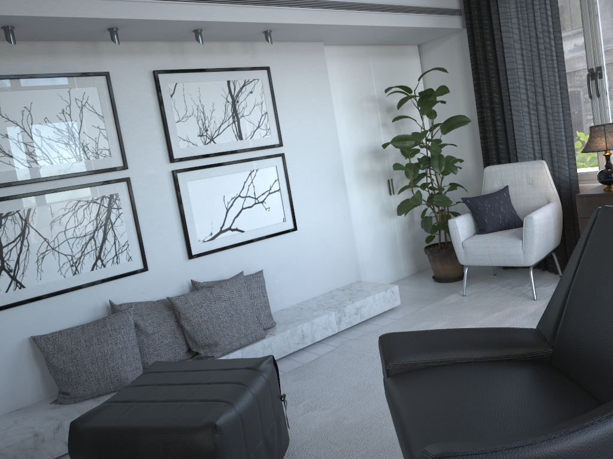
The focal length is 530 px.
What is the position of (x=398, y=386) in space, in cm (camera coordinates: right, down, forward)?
(29, 55, 165)

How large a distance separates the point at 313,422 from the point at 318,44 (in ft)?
8.32

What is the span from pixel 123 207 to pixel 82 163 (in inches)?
12.2

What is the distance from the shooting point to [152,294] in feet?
9.65

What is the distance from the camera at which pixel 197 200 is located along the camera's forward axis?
3105 millimetres

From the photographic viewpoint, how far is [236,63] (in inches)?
130

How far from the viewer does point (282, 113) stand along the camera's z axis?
351cm

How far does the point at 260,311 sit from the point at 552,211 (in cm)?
199

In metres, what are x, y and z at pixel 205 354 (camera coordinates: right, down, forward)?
(-0.52, 0.76, 2.74)

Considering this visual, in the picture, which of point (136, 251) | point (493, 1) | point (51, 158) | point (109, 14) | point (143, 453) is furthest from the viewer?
point (493, 1)

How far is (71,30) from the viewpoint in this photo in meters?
2.54

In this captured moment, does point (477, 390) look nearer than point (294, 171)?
Yes

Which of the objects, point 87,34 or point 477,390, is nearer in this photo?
point 477,390

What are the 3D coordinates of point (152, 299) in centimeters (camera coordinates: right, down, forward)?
(-85, 51, 294)

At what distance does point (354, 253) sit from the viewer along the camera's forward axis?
3.88 metres

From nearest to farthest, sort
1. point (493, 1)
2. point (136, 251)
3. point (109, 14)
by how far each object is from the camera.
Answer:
point (109, 14), point (136, 251), point (493, 1)

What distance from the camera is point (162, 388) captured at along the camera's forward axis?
6.23ft

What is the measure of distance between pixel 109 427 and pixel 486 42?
3.50 m

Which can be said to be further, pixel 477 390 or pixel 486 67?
pixel 486 67

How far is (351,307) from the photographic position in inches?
131

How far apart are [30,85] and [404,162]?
2820mm

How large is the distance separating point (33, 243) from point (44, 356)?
1.78 feet

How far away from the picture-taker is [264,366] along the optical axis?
200 centimetres
